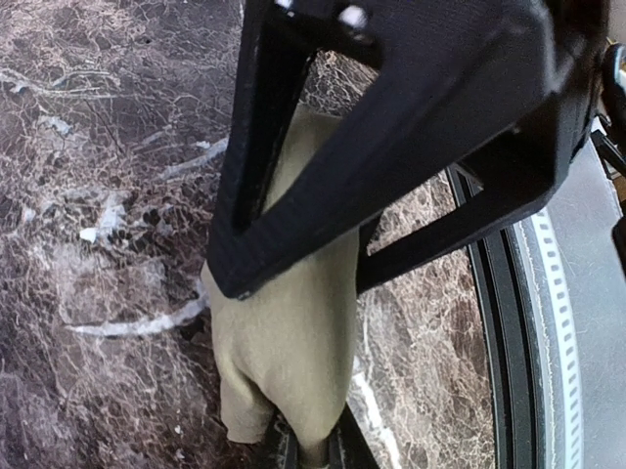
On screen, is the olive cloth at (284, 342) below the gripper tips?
no
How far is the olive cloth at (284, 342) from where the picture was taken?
2.9 inches
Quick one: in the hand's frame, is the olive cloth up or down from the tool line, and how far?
1.4 inches up
